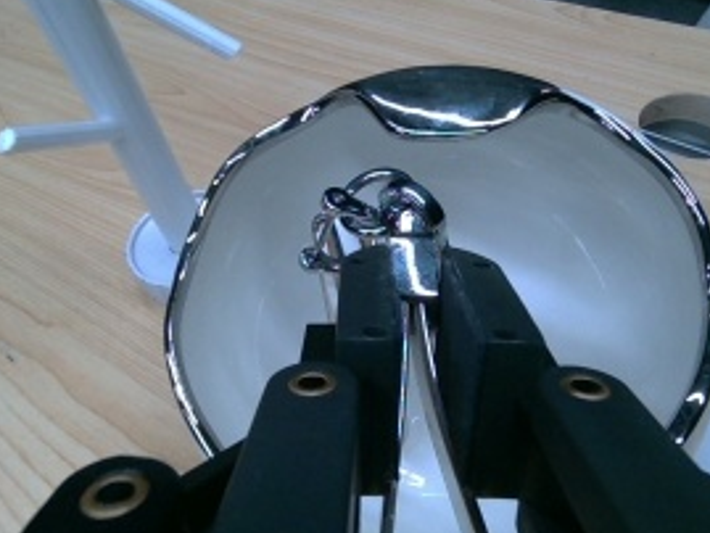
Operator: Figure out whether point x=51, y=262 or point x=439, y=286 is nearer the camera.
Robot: point x=439, y=286
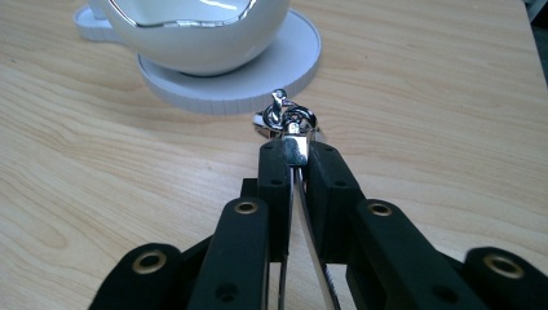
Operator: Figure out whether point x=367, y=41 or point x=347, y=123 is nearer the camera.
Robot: point x=347, y=123
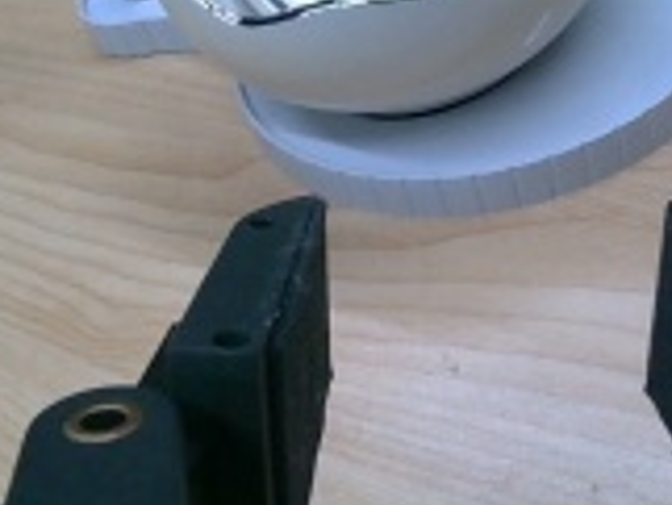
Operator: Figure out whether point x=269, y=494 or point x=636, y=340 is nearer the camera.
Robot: point x=269, y=494
